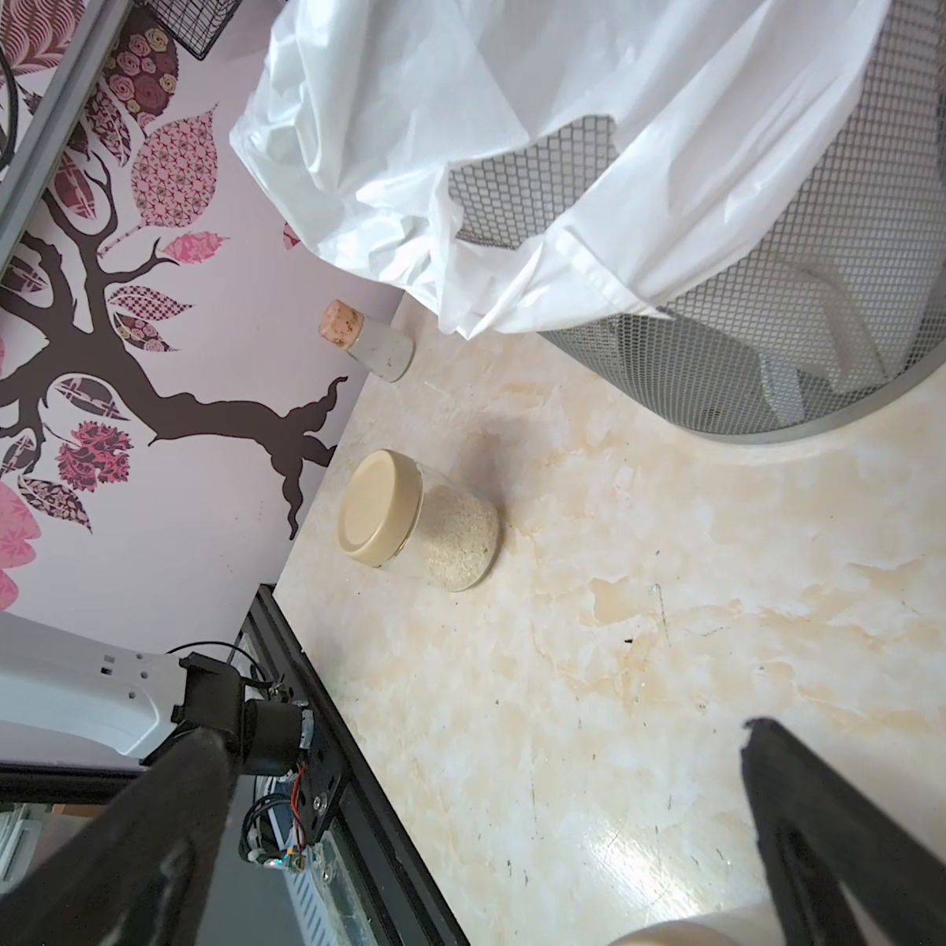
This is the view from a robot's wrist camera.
Question: Along the tool's pointing axis, how far past the tip is the lids seen at (378, 508)? (in centimetres) Answer in a sentence.
Answer: Measured along the approach axis, the fingertips are short of the lids seen at (378, 508) by 26.9 centimetres.

Question: Must the end effector translate rightward to align with the lids seen at (378, 508)? (Y/N)
Answer: N.

